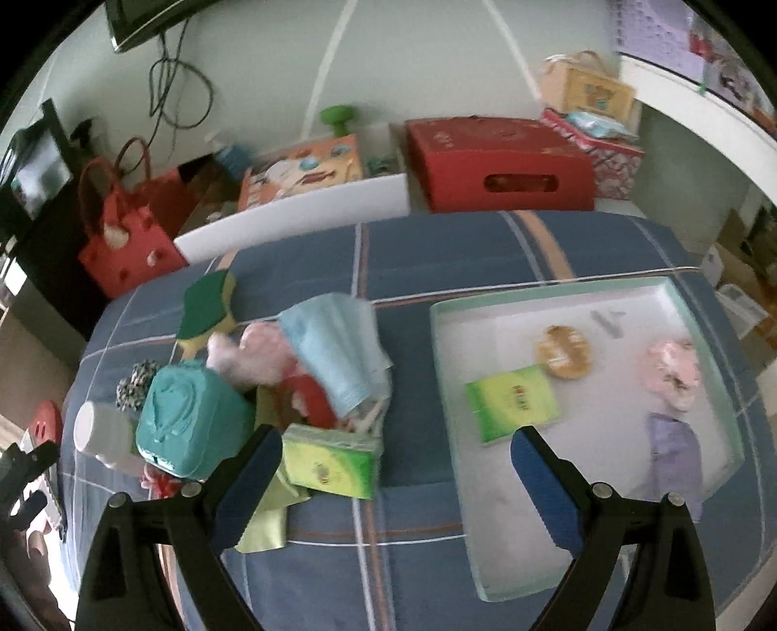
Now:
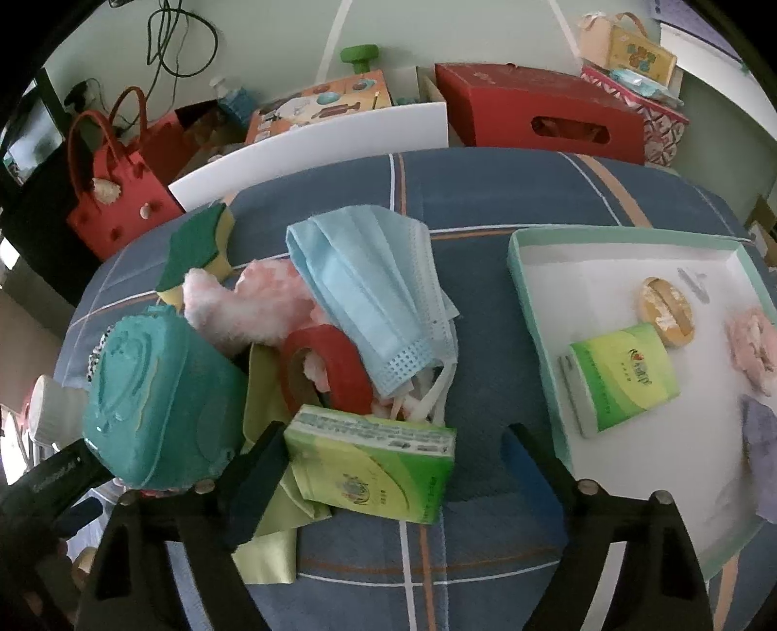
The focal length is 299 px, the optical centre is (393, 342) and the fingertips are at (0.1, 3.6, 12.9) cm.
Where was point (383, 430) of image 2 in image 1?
[336, 436]
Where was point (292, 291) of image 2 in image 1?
[284, 350]
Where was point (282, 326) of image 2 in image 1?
[278, 374]
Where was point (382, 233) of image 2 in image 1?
[340, 317]
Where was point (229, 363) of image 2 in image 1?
[242, 397]
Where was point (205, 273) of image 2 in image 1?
[223, 335]
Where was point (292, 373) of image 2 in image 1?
[285, 405]
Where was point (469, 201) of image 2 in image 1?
[414, 272]
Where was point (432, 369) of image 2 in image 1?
[371, 401]
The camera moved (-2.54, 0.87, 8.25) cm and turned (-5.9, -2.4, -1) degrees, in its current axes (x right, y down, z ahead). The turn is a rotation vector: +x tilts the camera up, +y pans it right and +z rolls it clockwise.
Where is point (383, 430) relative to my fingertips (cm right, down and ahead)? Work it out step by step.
Same point in image 1: (336, 436)
Lens distortion: too large to triangulate
Depth ≈ 10.4 cm
Right of the camera = (x − centre x) × depth / focal length = (383 − 393) × 10.4 / 299 = -0.3 cm
Down from the camera = (y − centre y) × depth / focal length = (430 − 342) × 10.4 / 299 = 3.1 cm
From the fingertips = (right, down, depth) − fingertips = (-0.3, 3.1, 10.4) − (0.1, 3.6, 12.9) = (-0.4, -0.5, -2.5) cm
Between the fingers? maybe
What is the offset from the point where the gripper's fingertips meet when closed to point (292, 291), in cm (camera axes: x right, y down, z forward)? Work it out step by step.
Same point in image 1: (284, 350)
Lens distortion: too large to triangulate
Depth ≈ 15.1 cm
Right of the camera ≈ -5.4 cm
Down from the camera ≈ -2.7 cm
From the fingertips = (right, down, depth) − fingertips = (-5.4, -2.7, 15.1) − (0.1, 3.6, 12.9) = (-5.5, -6.3, 2.2) cm
Between the fingers? no
